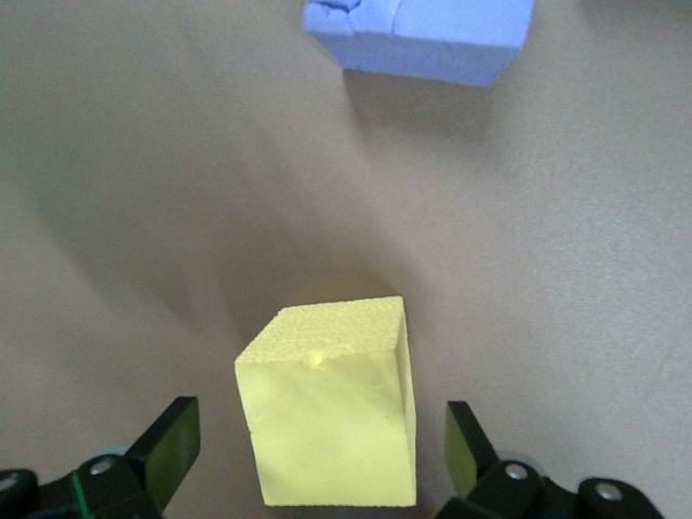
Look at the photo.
[INFO] the yellow block seen at (330, 416) distance from viewpoint: 14.7 centimeters
[INFO] nearest pick (the purple block seen at (421, 37), the spot at (608, 227)): The purple block seen at (421, 37)
[INFO] real distance the yellow block seen at (330, 416) to the purple block seen at (421, 37): 12.4 centimeters
[INFO] distance camera to the spot at (79, 47): 18.9 centimeters
[INFO] farther from lens, the spot at (14, 289) or the spot at (329, 16): The spot at (14, 289)
[INFO] sensor-to-spot at (302, 77) distance: 17.7 centimeters
